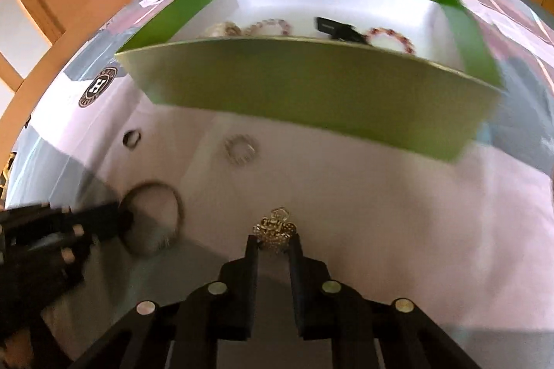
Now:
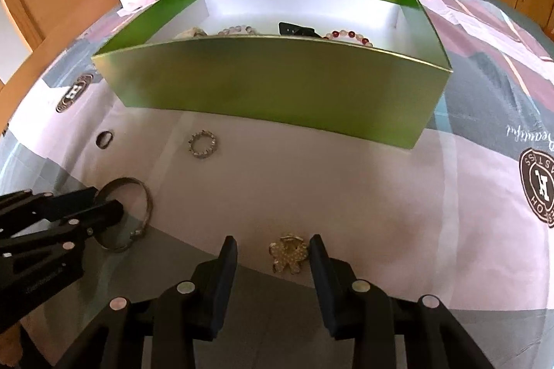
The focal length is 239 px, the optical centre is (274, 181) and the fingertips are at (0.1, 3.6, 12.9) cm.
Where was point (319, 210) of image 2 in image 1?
[358, 226]
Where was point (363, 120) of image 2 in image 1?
[405, 130]
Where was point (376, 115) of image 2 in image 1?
[419, 126]
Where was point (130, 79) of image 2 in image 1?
[157, 76]
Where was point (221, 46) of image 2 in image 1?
[254, 46]
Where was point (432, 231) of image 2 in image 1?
[467, 250]
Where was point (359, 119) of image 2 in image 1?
[401, 130]
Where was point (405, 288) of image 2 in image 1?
[438, 308]
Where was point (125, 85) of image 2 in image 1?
[152, 82]
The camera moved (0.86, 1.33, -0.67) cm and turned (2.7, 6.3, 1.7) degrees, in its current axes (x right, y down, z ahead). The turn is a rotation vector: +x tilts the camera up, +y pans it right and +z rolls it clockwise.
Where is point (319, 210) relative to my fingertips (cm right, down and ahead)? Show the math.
In image 1: (358, 226)
Lens distortion: too large to triangulate
Depth by eye ~ 13.8 cm
Right of the camera = (x - centre x) * depth / focal length = (319 - 274) * 13.8 / 239 = 2.6 cm
Down from the camera = (y - centre y) * depth / focal length = (210 - 181) * 13.8 / 239 = 1.7 cm
From the fingertips = (right, down, depth) - fingertips = (2.6, 1.7, 13.8) - (0.1, 3.6, 12.9) = (2.5, -1.9, 0.9) cm
If I closed now, would that point be between the fingertips? maybe
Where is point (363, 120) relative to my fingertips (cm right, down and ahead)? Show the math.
In image 1: (405, 130)
Lens distortion: noticeable, but triangulation still works here
Without the rotation = (405, 130) rotated by (-2.7, -6.3, -1.7) degrees = (370, 141)
Shift in y = 141 - 120 = 21 px
Pixels from centre = 141 - 181 = -40 px
Depth = (focal length * move down - pixels from centre * move ahead) / shift = (239 * 1.33 - (-40) * (-0.67)) / 21 = (317.87 - 26.8) / 21 = 291.07 / 21 = 13.9 cm
Right of the camera ~ 5.6 cm
Down from the camera ~ -3.9 cm
From the fingertips = (right, down, depth) - fingertips = (5.6, -3.9, 13.9) - (0.1, 3.6, 12.9) = (5.5, -7.5, 1.0) cm
If I closed now, would that point be between the fingertips? no
